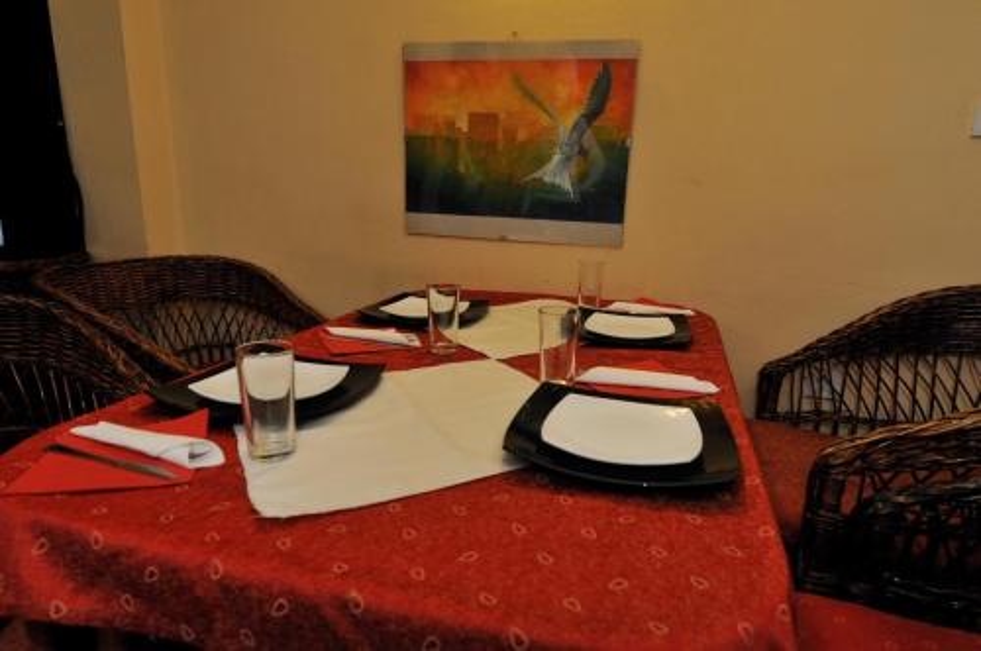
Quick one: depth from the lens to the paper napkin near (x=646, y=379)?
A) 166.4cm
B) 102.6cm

B

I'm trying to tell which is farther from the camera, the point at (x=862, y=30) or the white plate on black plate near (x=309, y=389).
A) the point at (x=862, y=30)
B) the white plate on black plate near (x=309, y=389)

A

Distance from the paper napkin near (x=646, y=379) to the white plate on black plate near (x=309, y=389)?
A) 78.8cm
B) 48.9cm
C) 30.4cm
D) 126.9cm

B

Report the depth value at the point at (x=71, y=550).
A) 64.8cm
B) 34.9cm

A

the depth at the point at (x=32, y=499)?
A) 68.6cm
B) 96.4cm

A

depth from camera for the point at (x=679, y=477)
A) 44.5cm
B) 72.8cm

B

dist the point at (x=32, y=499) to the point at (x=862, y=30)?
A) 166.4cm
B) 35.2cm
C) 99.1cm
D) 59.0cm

A

